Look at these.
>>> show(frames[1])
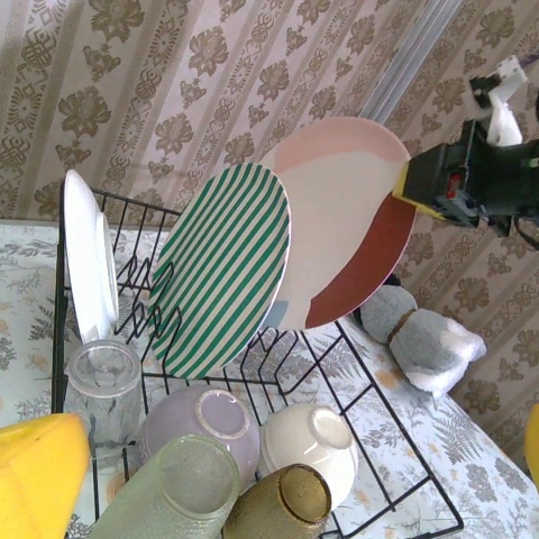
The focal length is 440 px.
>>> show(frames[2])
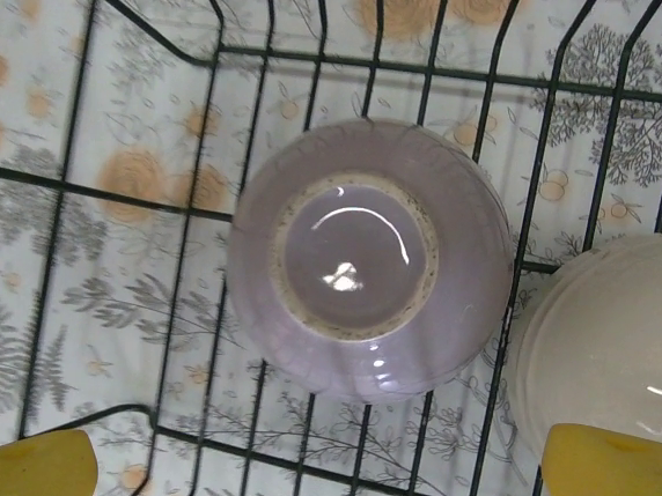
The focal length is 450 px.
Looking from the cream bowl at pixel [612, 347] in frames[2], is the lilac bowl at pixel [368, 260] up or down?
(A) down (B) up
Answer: B
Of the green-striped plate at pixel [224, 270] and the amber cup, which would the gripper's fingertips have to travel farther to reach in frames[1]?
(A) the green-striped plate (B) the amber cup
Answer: A
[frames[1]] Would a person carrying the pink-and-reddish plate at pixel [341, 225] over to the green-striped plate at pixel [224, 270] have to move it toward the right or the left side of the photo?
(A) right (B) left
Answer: B
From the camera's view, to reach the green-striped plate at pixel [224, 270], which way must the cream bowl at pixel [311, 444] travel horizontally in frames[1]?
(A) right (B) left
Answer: B
